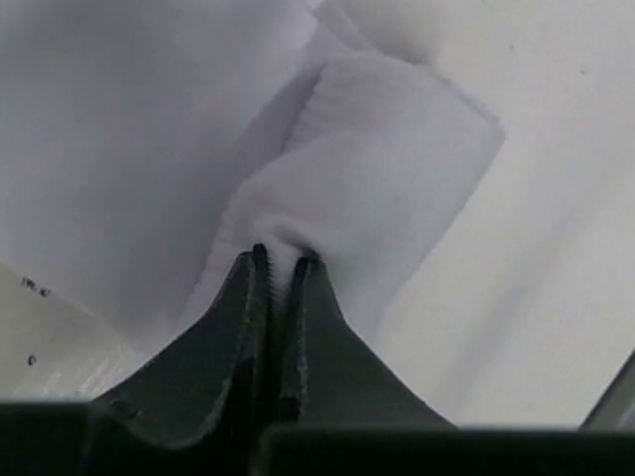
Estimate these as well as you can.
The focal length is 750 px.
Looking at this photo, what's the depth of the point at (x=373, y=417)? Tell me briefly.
Estimated at 0.076 m.
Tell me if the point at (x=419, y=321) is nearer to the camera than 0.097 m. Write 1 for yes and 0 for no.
0
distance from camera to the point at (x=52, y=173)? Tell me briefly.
Somewhere near 0.143 m.
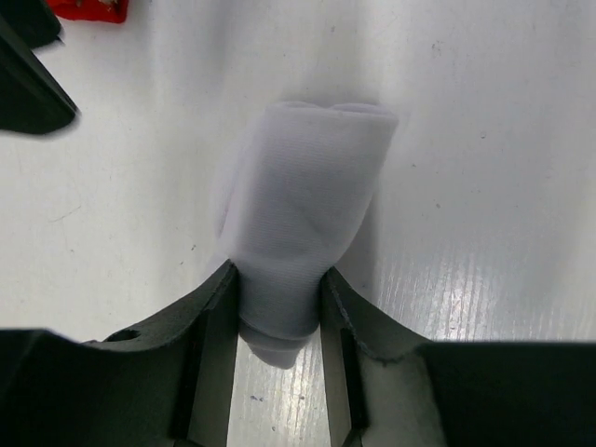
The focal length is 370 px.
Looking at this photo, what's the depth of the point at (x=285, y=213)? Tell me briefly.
Estimated at 0.120 m.
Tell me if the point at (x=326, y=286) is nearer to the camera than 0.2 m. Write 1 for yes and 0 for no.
1
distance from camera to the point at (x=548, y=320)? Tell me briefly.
Somewhere near 0.142 m.
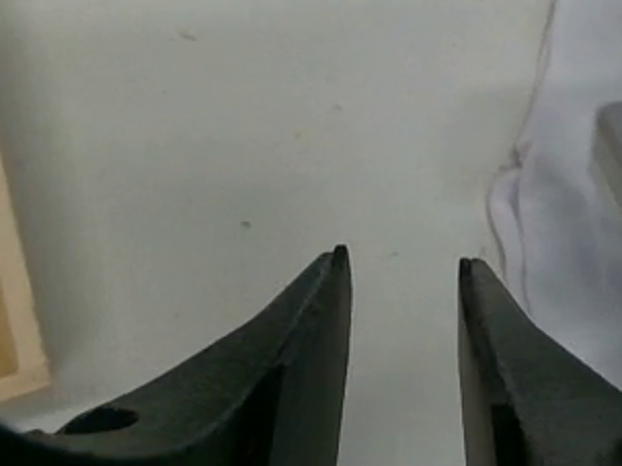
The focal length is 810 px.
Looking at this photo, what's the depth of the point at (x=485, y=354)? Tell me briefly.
Estimated at 0.096 m.
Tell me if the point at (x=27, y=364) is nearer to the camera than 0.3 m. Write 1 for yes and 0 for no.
1
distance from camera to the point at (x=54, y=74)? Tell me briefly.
Somewhere near 0.289 m.
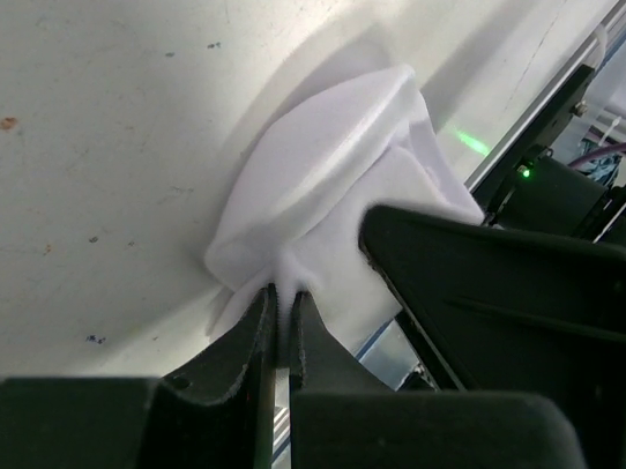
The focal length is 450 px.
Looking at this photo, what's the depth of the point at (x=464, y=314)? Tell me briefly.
Estimated at 0.134 m.
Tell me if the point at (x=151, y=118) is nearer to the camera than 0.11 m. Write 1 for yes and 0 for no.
1
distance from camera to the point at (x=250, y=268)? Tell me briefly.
Somewhere near 0.142 m.
